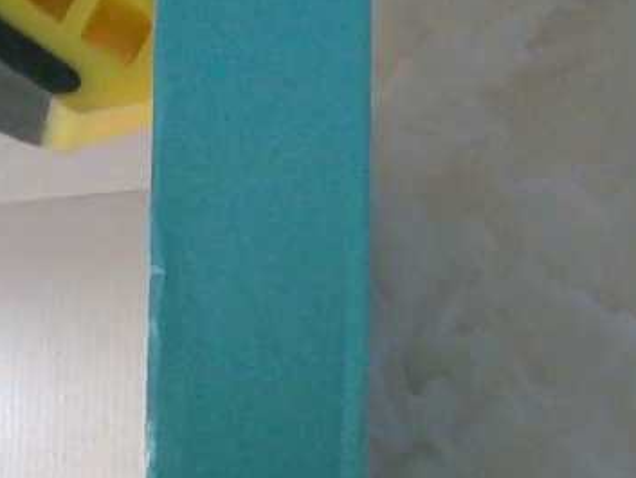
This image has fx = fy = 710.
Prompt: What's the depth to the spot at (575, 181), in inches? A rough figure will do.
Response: ~8 inches

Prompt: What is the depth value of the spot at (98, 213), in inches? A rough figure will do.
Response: ~10 inches

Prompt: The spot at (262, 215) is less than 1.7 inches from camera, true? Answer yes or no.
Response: no

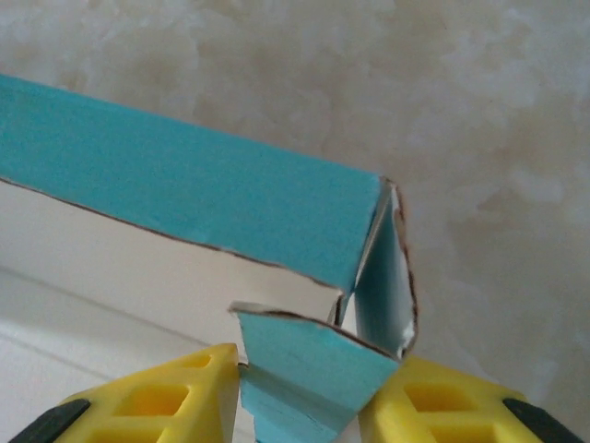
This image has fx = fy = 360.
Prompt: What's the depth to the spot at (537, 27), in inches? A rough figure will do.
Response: ~8 inches

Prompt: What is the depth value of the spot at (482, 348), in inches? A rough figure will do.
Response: ~6 inches

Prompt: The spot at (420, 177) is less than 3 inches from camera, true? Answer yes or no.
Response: no

